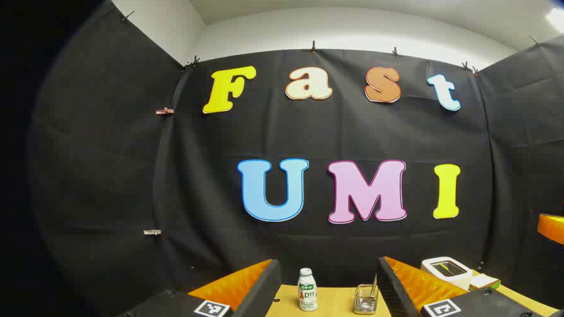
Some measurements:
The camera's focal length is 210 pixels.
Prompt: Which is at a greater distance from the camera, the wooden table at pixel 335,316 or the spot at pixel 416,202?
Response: Comparing how far the wooden table at pixel 335,316 and the spot at pixel 416,202 are from the camera, the farther is the spot at pixel 416,202.

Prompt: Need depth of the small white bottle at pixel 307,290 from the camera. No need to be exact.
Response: The small white bottle at pixel 307,290 appears at a camera distance of 515 mm.

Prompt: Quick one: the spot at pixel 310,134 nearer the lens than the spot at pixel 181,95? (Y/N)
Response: Y

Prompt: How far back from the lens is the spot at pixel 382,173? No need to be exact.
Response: The spot at pixel 382,173 has a depth from the camera of 810 mm.

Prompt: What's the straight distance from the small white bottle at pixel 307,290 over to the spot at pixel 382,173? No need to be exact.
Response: As the crow flies, the small white bottle at pixel 307,290 to the spot at pixel 382,173 is 626 mm.

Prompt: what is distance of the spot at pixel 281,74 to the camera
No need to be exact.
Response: The image puts the spot at pixel 281,74 at a depth of 1001 mm.

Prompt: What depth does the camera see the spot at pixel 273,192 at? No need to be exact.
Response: The camera sees the spot at pixel 273,192 at a depth of 914 mm.

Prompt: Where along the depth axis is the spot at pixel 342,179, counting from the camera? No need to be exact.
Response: The distance between the lens and the spot at pixel 342,179 is 852 mm.

